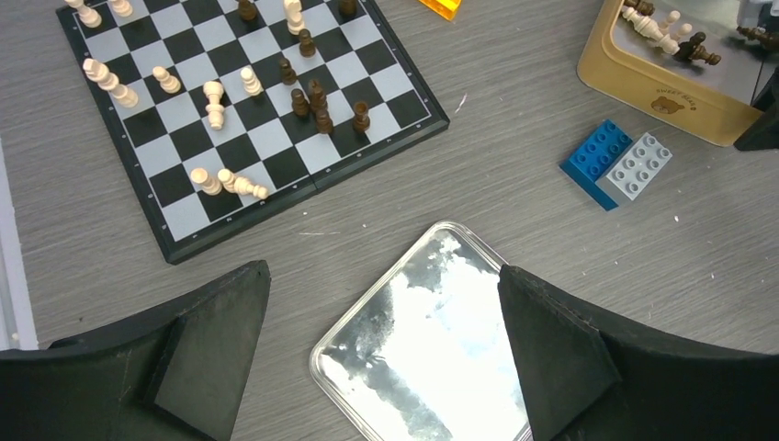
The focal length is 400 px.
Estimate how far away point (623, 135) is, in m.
0.383
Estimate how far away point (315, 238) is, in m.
0.364
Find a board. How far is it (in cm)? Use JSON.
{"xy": [187, 36], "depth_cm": 38.4}
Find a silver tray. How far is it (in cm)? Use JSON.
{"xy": [412, 360], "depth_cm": 34.2}
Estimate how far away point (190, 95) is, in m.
0.370
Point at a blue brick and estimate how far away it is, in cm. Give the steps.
Position in the image: (607, 142)
Opposite edges: (584, 189), (632, 141)
Size in pixels = √((632 − 584)² + (189 − 141)²) = 68 px
Real size ≈ 6.8 cm
Distance = focal length × real size / size in pixels = 400 × 6.8 / 68 = 40.0 cm
